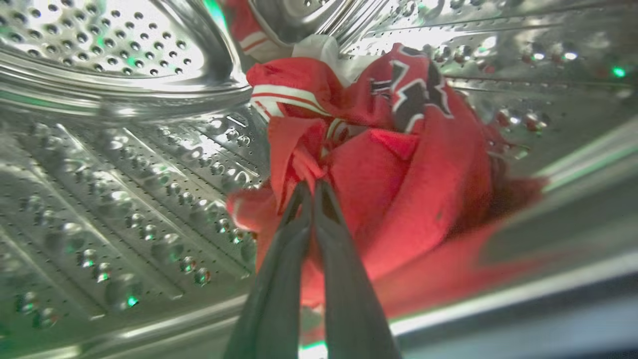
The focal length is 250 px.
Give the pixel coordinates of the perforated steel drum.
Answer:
(124, 165)

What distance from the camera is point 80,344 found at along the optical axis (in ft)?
0.34

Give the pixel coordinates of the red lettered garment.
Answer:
(409, 169)
